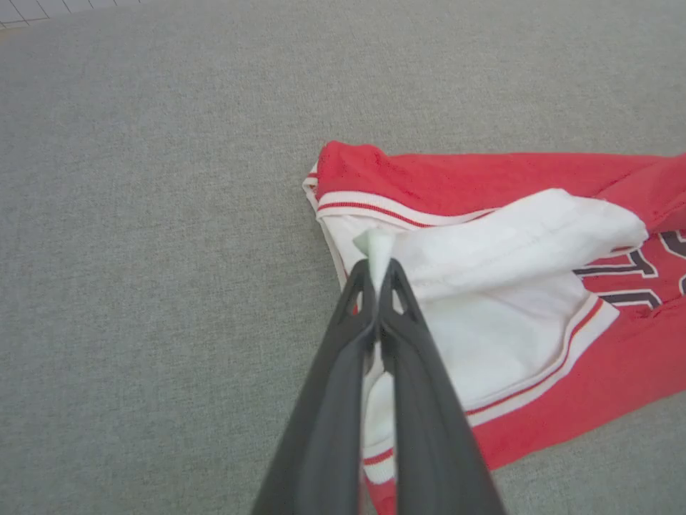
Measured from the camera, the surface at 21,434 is 0.175 m away.
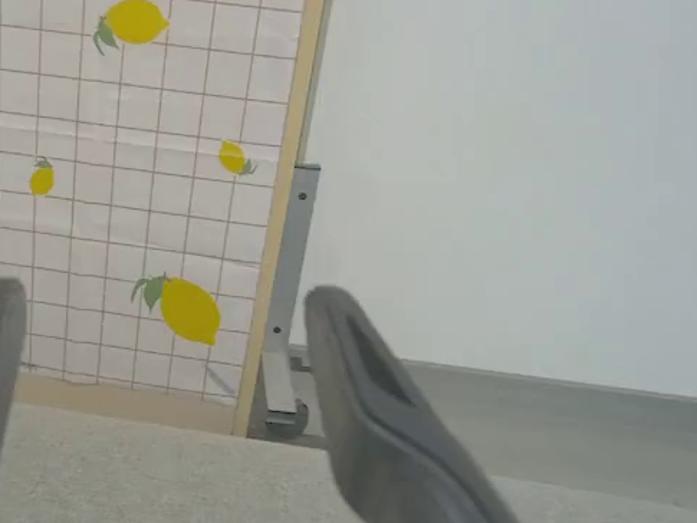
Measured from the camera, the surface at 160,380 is 0.934 m away.
